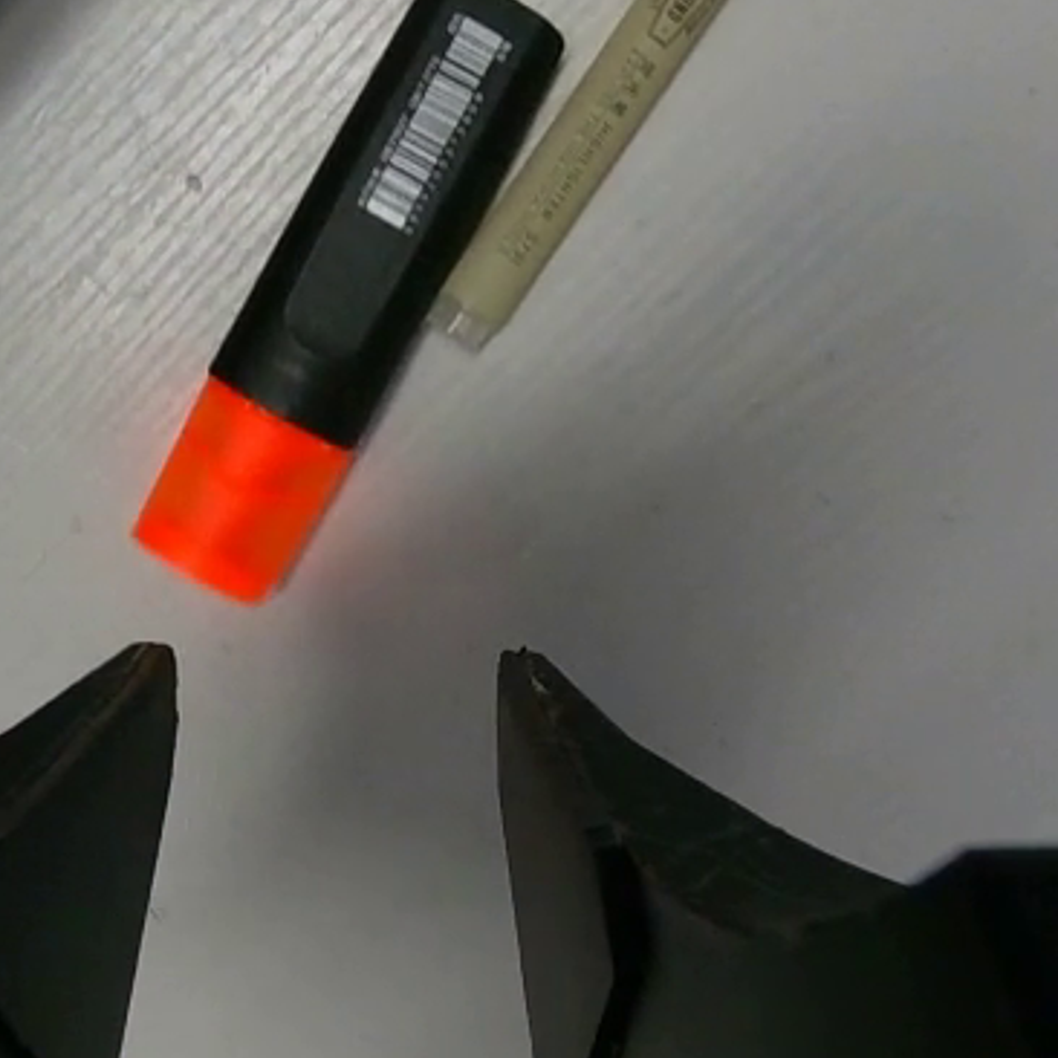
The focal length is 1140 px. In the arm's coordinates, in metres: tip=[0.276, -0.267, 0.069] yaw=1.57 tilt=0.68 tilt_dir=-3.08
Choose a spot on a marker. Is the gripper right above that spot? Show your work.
Marker: pixel (383, 221)
Spot straight below the gripper: (359, 575)
Offset right in the image ≈ 0.005 m
Offset up in the image ≈ 0.060 m
Image right, in the arm's axes = (cos(yaw), sin(yaw)) = (cos(1.57), sin(1.57)) = (0.001, 1.000)
Image up, in the arm's axes = (-sin(yaw), cos(yaw)) = (-1.000, 0.001)
Move = offset right × image right + offset up × image up = 0.005 × (0.001, 1.000) + 0.060 × (-1.000, 0.001) = (-0.060, 0.005) m
New position = tip + move = (0.276, -0.267) + (-0.060, 0.005) = (0.216, -0.262) m
Length of the move = √((-0.060)² + 0.005²) = 0.060 m
Lined up (within 0.02 m)? 0.060 ≥ 0.02, so no
